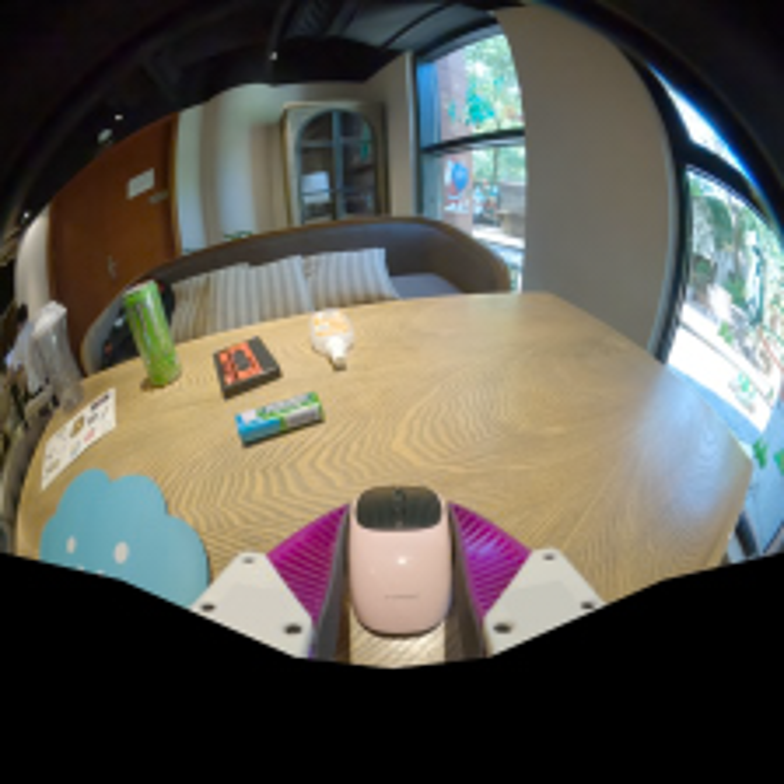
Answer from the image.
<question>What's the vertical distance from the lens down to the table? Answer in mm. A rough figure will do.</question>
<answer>about 190 mm</answer>
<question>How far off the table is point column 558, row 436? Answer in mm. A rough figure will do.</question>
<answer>about 0 mm</answer>
